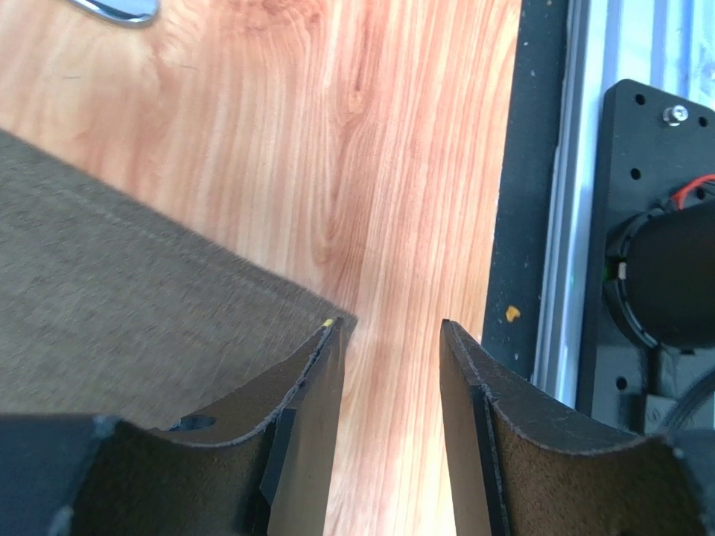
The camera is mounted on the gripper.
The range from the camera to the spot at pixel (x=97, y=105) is 19 centimetres.
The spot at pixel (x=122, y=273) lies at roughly 18 centimetres from the camera.
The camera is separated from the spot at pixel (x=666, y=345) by 20 centimetres.
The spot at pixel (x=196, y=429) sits 7 centimetres from the camera.
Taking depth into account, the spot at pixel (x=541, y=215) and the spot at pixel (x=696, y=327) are 9 centimetres apart.
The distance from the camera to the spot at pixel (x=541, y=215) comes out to 24 centimetres.
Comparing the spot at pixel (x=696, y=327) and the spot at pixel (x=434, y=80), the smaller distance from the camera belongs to the spot at pixel (x=696, y=327).
